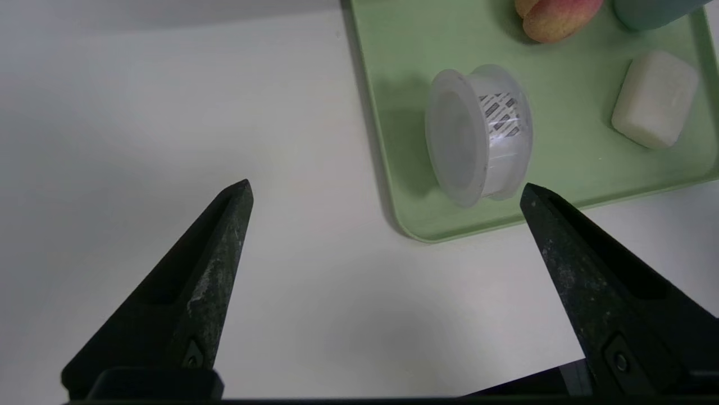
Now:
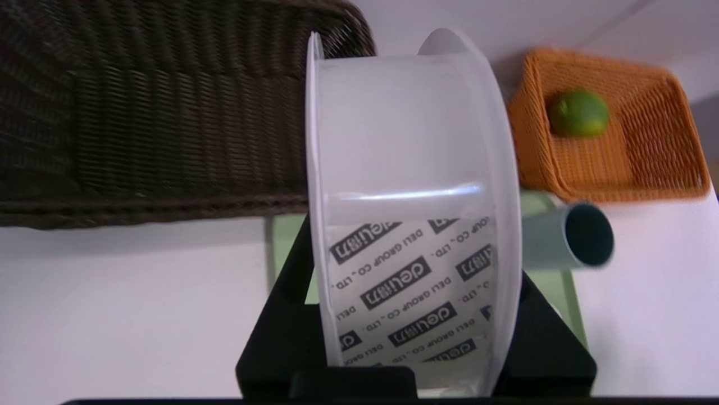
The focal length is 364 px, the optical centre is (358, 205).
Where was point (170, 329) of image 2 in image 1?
[260, 98]
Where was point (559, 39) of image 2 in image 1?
out of view
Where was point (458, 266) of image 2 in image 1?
moved
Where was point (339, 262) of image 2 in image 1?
moved
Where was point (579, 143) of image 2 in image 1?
out of view
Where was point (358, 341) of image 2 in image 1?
moved
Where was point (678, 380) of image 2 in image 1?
out of view
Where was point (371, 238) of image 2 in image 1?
moved
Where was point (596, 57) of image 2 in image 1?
out of view
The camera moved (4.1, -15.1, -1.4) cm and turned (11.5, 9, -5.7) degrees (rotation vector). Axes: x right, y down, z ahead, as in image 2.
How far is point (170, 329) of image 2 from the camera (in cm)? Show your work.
In image 1: (260, 98)
Lens distortion: small
With the camera's turn undone = (260, 98) rotated by (-11.5, -9, 5.7) degrees = (209, 158)
Disparity in y = 158 - 329 = -171 px
Pixels from centre = 158 - 205 = -47 px
Depth = (focal length * move down - pixels from centre * move ahead) / disparity = (364 * (-15.1) - (-47) * (-1.4)) / (-171) = (-5496.4 - 65.8) / (-171) = -5562.2 / (-171) = 32.5 cm
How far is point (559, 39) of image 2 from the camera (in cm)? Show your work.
In image 1: out of view, so can't triangulate
Estimated depth: about 43.7 cm
